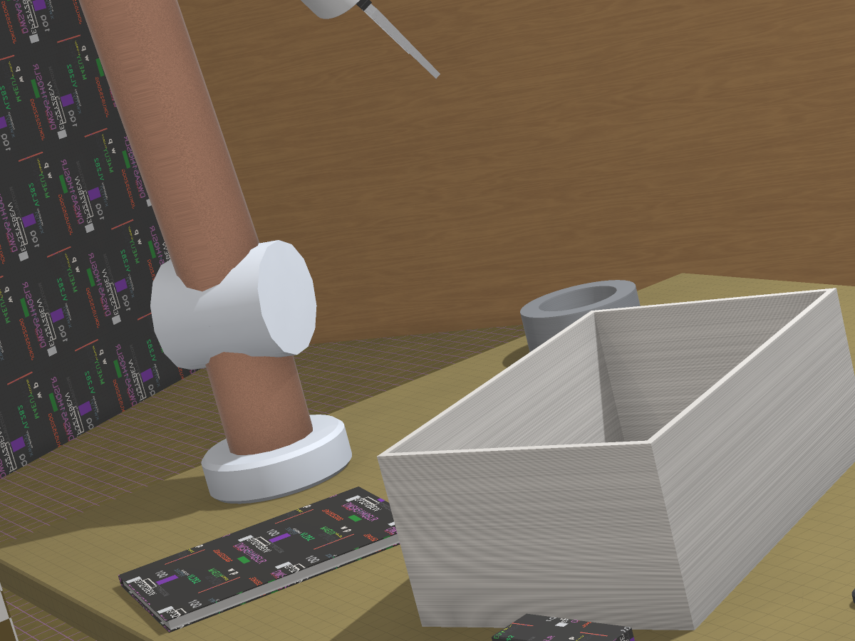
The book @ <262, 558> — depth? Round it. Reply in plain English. Looking through the camera, the book @ <262, 558> is about 1.5 meters away.
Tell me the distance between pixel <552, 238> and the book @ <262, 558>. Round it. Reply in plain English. The book @ <262, 558> lies at a distance from pixel <552, 238> of about 3.8 meters.
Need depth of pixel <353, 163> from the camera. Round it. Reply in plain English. Looking through the camera, pixel <353, 163> is about 5.5 meters away.
